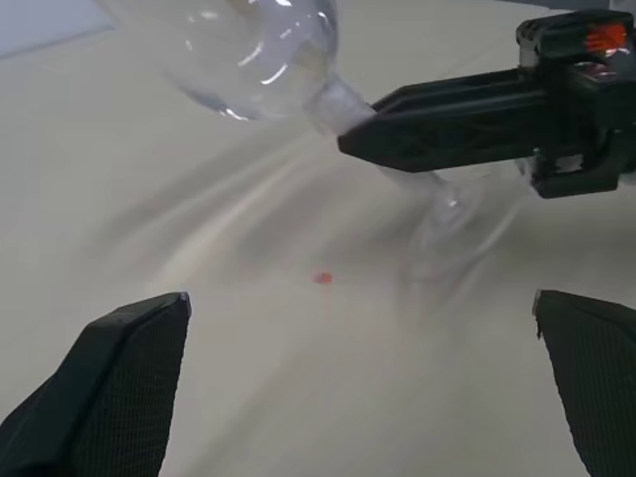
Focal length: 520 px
Who is nearer to the camera, the spot at pixel (227, 163) or the small red drop located at (323, 277)? The small red drop located at (323, 277)
Is the spot at pixel (109, 363) more distant from the camera than 90 mm? Answer yes or no. No
closer one? the spot at pixel (100, 398) / the spot at pixel (158, 376) The spot at pixel (100, 398)
